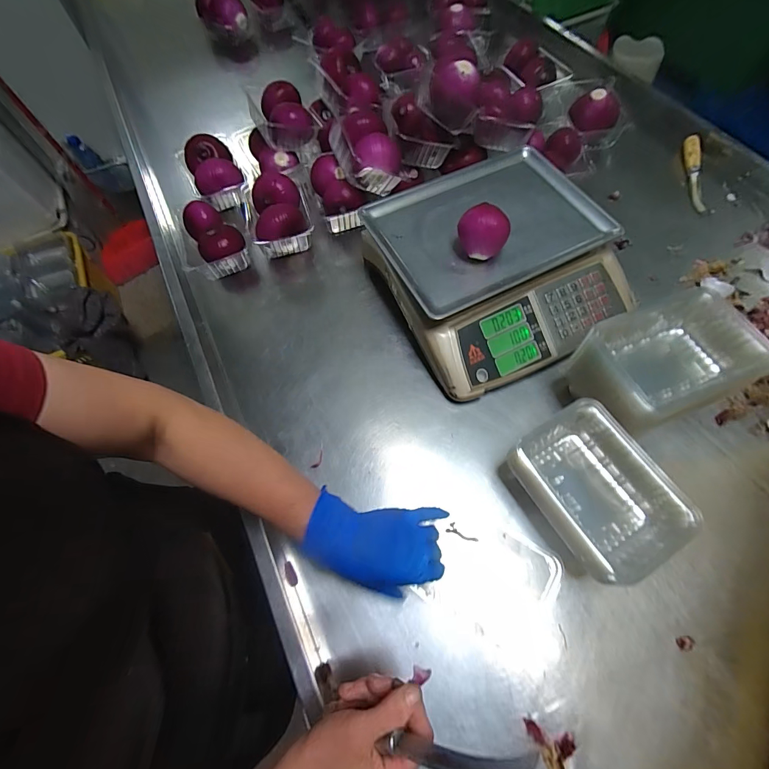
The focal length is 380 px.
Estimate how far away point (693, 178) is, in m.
0.792
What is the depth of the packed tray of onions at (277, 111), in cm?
84.1
